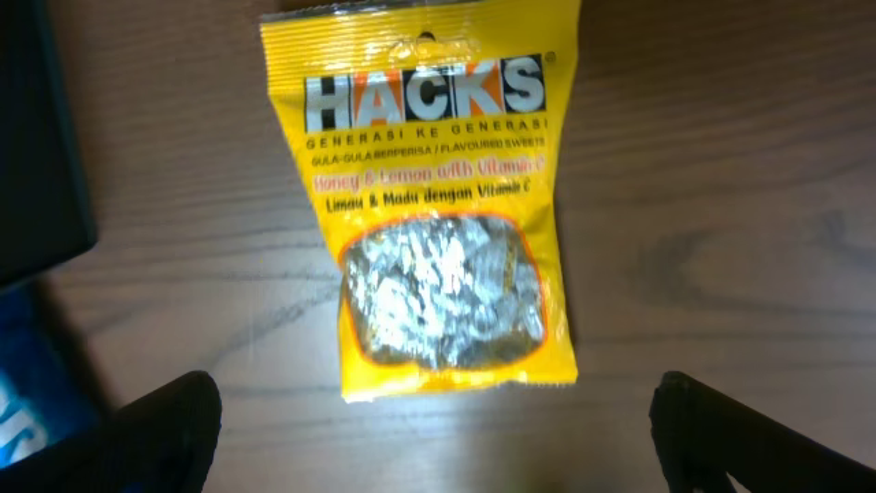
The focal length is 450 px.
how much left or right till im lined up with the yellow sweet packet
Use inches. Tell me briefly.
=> About 0.2 inches to the left, I think.
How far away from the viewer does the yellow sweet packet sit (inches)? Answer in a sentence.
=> The camera is 6.2 inches from the yellow sweet packet.
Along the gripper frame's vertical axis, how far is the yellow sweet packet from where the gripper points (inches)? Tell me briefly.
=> Should be 2.2 inches up.
